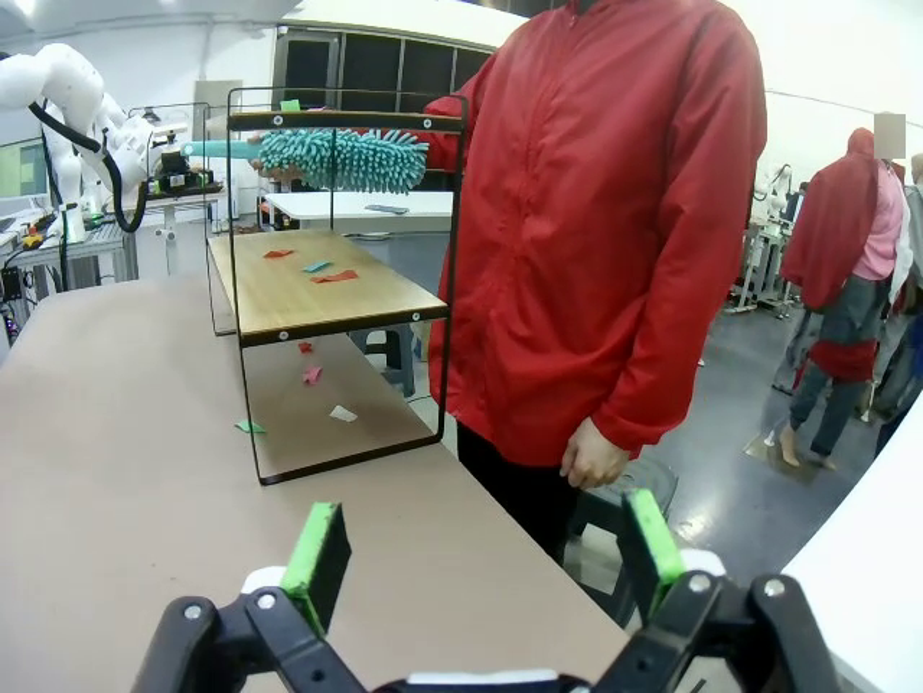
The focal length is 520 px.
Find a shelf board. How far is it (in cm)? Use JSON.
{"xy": [303, 439], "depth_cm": 55.9}
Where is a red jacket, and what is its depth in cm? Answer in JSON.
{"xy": [620, 114], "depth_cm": 47.1}
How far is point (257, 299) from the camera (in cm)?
48.9
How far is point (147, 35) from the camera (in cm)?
432.3
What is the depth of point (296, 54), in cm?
546.8
